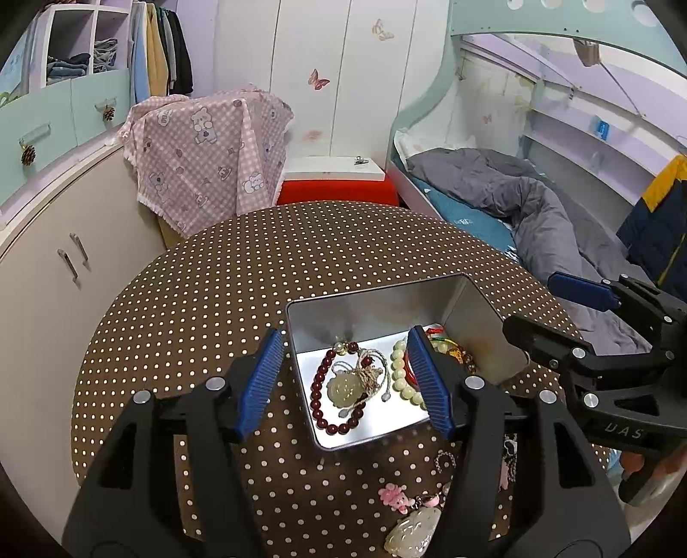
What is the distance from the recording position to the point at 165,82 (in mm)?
745

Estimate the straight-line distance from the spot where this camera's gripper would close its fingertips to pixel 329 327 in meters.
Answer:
0.06

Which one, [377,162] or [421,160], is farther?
[377,162]

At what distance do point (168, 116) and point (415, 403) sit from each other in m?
1.00

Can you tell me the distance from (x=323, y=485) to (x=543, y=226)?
0.96 m

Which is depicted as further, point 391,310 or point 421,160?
point 421,160

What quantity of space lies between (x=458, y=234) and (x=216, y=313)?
1.102 ft

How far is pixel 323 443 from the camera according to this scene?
0.15 m

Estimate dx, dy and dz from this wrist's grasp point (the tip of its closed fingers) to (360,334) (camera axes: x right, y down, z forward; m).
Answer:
(0.012, 0.020, 0.076)

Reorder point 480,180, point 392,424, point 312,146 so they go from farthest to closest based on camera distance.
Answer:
point 312,146
point 480,180
point 392,424

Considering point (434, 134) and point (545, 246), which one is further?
point (434, 134)

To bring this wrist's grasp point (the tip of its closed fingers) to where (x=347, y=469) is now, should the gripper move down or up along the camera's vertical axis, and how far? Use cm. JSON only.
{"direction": "down", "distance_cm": 9.8}

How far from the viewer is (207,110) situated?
672 mm

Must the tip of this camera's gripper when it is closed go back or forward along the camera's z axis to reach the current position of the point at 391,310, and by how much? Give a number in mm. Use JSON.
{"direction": "forward", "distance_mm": 66}

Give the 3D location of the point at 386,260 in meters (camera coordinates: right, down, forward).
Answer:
(0.048, -0.007, 0.307)

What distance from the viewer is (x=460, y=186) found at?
1139mm

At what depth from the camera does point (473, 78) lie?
129.2cm

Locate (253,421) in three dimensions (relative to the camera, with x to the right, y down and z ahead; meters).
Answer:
(-0.029, 0.049, 0.069)

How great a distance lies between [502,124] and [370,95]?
40.65 inches

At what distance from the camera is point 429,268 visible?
0.30m

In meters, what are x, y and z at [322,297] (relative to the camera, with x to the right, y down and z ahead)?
(-0.014, 0.020, 0.164)

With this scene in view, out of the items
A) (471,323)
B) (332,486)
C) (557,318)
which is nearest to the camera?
(332,486)

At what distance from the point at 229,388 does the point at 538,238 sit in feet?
3.12

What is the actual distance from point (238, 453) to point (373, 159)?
1.72 meters

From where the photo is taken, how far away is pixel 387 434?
4.00 inches

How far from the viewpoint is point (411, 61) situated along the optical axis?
3.976 ft

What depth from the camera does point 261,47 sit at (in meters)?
1.03
